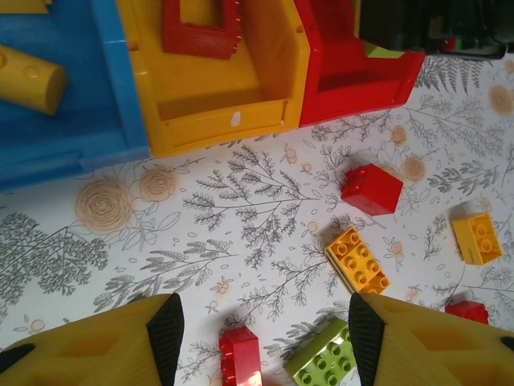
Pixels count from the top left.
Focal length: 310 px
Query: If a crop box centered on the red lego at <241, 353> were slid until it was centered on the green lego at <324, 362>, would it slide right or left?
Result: right
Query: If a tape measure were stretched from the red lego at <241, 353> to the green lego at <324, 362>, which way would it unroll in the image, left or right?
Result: right
